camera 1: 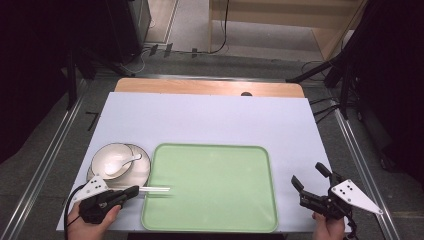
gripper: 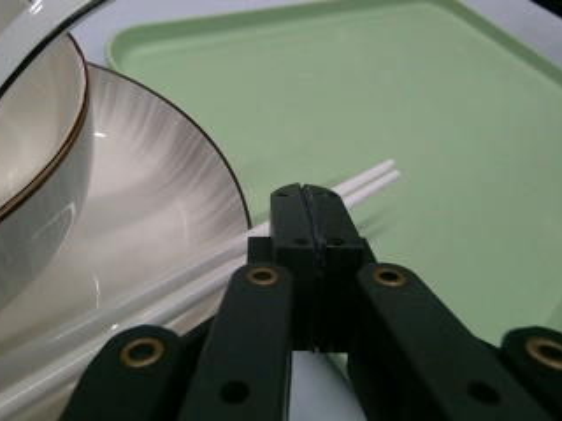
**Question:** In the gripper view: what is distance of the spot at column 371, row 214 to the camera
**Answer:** 0.199 m

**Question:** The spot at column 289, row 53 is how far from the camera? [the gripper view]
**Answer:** 0.269 m

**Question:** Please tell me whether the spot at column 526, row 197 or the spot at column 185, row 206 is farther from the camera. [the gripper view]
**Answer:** the spot at column 526, row 197

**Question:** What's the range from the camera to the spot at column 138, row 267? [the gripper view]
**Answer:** 0.140 m

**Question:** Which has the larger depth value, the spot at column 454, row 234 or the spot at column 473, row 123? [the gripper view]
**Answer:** the spot at column 473, row 123

